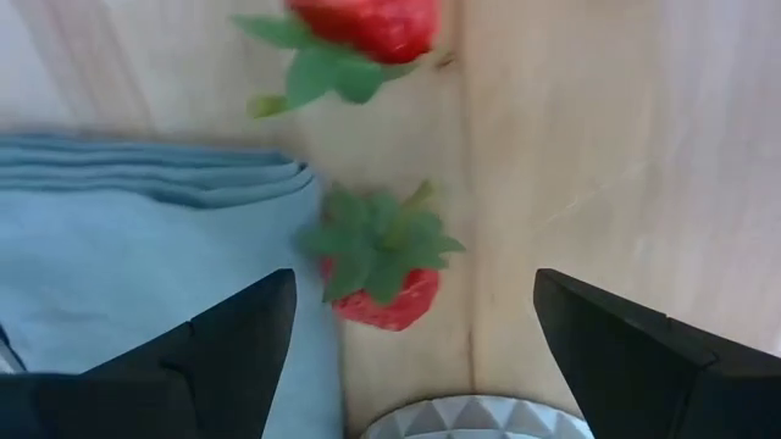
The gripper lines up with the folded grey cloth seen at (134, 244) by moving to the left.
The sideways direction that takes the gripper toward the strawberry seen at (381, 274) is left.
